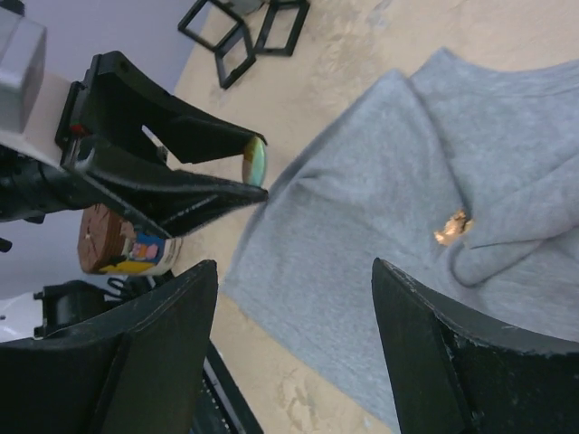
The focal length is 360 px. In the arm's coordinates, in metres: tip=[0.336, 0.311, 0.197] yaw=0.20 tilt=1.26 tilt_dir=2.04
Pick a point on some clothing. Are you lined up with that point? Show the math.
Clothing: pixel (450, 137)
Where the gripper would land if it went straight down: (440, 292)
Error right in the picture ≈ 0.024 m
Error up in the picture ≈ 0.124 m
Picture right, in the arm's axes = (cos(yaw), sin(yaw)) = (cos(0.20), sin(0.20)) = (0.980, 0.199)
Picture up, in the arm's axes = (-sin(yaw), cos(yaw)) = (-0.199, 0.980)
Move = error right × picture right + error up × picture up = 0.024 × (0.980, 0.199) + 0.124 × (-0.199, 0.980) = (-0.001, 0.126) m
Target = tip + move = (0.336, 0.311) + (-0.001, 0.126) = (0.335, 0.437) m
Distance to move = √((-0.001)² + 0.126²) = 0.126 m
Lined up (within 0.02 m)? 0.126 ≥ 0.02, so no
